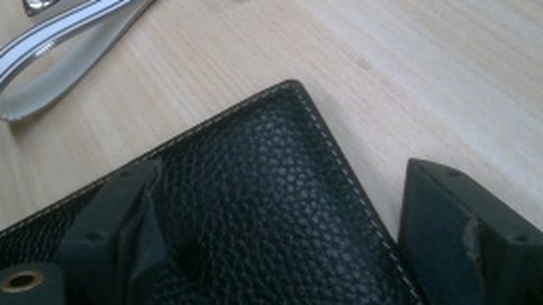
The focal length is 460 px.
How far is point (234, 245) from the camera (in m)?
0.11
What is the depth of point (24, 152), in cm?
16.9
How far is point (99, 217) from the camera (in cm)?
7.5
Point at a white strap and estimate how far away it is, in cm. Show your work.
Position in the image: (102, 19)
Opposite edges: (52, 19), (85, 70)
Apparent size = sqrt((85 - 52)^2 + (70 - 19)^2) = 61 px
Real size: about 2.1 cm
Distance from the camera = focal length * real size / apparent size = 460 * 2.1 / 61 = 15.8 cm
